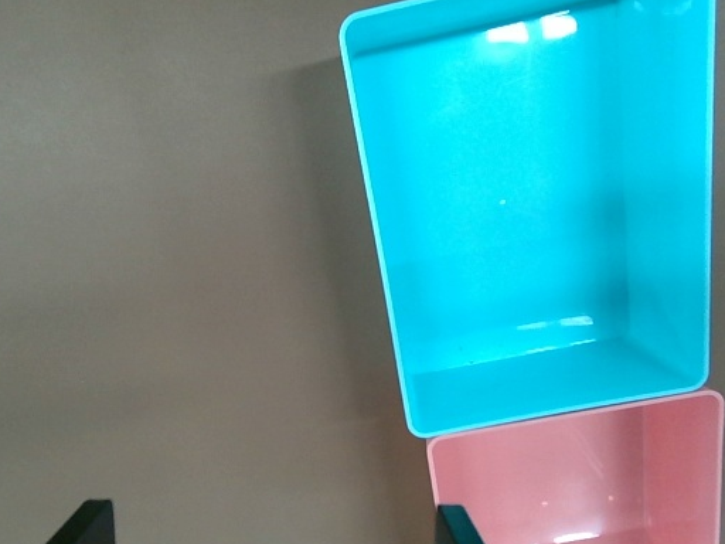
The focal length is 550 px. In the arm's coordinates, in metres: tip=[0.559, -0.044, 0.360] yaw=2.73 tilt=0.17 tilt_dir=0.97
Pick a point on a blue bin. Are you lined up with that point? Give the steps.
Blue bin: pixel (531, 108)
Where the gripper would land: (313, 270)
Gap right in the image ≈ 0.190 m
Gap up in the image ≈ 0.141 m
Image right, in the arm's axes = (cos(yaw), sin(yaw)) = (cos(2.73), sin(2.73)) = (-0.916, 0.400)
Image up, in the arm's axes = (-sin(yaw), cos(yaw)) = (-0.400, -0.916)
Move = gap right × image right + gap up × image up = 0.190 × (-0.916, 0.400) + 0.141 × (-0.400, -0.916) = (-0.230, -0.053) m
New position = tip + move = (0.559, -0.044) + (-0.230, -0.053) = (0.329, -0.097) m
Length of the move = √((-0.230)² + (-0.053)²) = 0.236 m
Lined up (within 0.02 m)? 0.236 ≥ 0.02, so no
